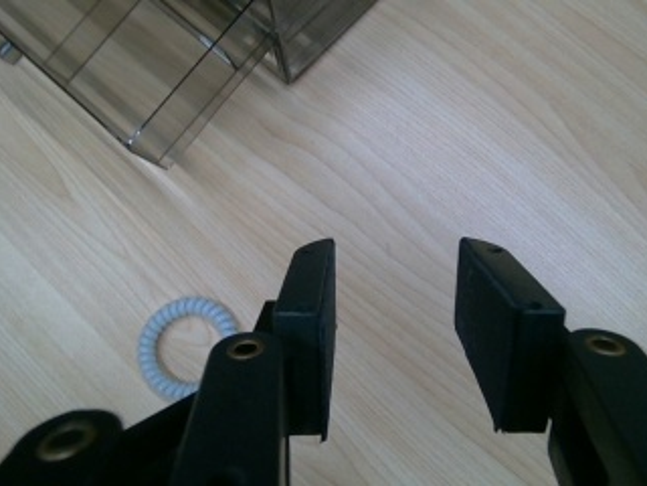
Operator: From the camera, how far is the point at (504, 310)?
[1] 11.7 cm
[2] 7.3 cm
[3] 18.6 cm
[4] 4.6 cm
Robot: 2
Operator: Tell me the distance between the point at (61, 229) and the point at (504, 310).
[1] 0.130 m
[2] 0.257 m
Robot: 2
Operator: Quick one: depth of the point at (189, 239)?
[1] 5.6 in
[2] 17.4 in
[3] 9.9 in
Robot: 3
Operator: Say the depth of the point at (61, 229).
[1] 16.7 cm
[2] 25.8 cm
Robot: 2
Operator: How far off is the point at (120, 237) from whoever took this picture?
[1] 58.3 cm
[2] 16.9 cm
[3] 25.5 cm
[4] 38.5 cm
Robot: 3
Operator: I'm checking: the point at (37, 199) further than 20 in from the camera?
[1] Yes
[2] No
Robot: 2
